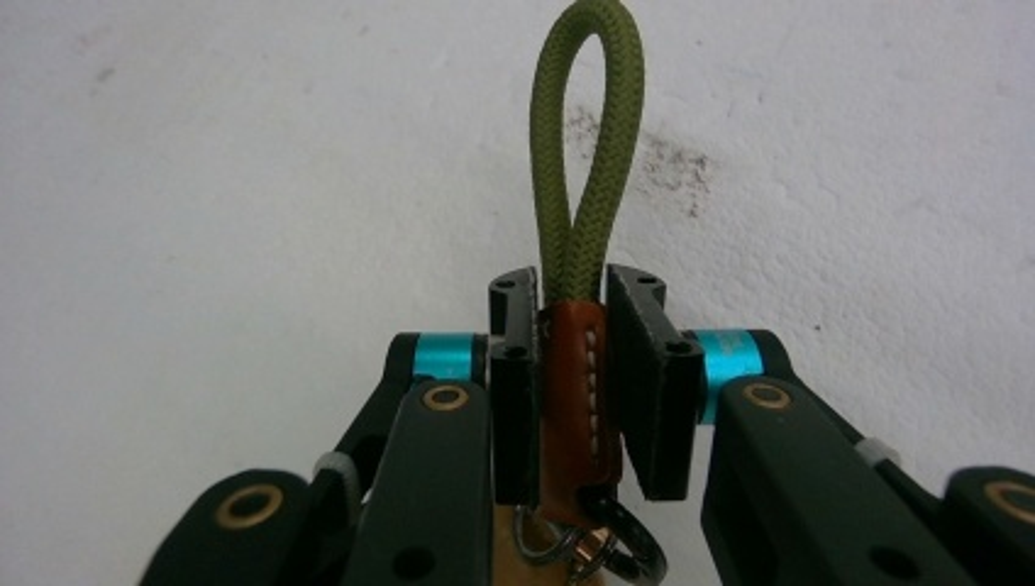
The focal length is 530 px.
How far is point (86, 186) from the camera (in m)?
0.211
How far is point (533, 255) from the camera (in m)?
0.158
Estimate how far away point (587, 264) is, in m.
0.100
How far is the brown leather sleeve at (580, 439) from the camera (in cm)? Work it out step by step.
Actual size ≈ 3.9 cm
Endpoints: (580, 303), (580, 526)
Size in the image = 526 − 303 = 223 px
Distance = focal length × actual size ÷ size in the image = 530 × 3.9 ÷ 223 = 9.3 cm
